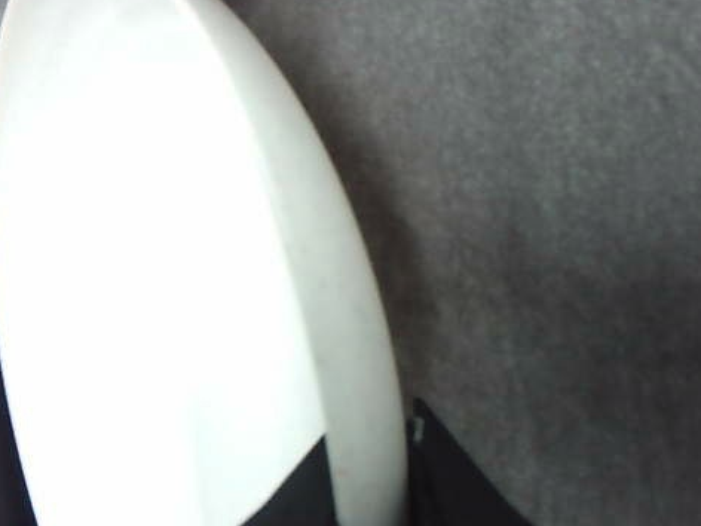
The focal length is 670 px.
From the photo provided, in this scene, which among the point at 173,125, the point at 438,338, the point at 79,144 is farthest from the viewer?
the point at 79,144

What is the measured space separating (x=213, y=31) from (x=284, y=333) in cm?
7.8

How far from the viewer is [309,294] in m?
0.09

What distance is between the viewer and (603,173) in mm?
120

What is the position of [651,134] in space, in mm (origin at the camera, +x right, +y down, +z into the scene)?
(52, -22, 114)

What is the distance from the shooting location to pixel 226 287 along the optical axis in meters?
0.18

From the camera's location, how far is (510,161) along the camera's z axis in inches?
5.17

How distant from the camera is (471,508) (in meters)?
0.09

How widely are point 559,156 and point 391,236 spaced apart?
43mm

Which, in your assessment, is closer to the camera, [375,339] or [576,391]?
[375,339]

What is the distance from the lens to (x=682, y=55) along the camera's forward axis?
0.11m

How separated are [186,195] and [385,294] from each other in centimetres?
6.2

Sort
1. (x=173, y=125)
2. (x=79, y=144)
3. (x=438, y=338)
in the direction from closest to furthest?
(x=438, y=338), (x=173, y=125), (x=79, y=144)

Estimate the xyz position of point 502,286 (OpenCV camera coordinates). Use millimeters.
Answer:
(31, 5, 136)

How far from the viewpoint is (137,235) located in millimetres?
207

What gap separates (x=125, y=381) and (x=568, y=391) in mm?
151

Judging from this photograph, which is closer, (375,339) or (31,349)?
(375,339)

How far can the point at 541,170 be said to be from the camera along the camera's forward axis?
0.13 m

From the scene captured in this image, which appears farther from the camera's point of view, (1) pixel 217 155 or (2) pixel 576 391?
(1) pixel 217 155

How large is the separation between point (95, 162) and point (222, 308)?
0.07m

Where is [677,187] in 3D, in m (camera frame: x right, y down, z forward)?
(0.055, -0.013, 0.112)

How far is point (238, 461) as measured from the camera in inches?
7.30
